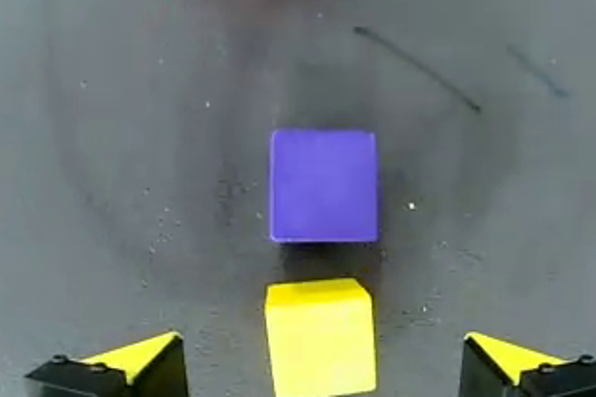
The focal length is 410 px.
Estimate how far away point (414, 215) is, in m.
0.14
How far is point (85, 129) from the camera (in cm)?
13.0
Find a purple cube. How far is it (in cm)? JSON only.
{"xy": [322, 171], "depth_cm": 10.9}
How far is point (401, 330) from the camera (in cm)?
14.3
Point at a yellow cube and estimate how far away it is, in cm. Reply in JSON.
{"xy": [319, 321], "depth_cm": 10.8}
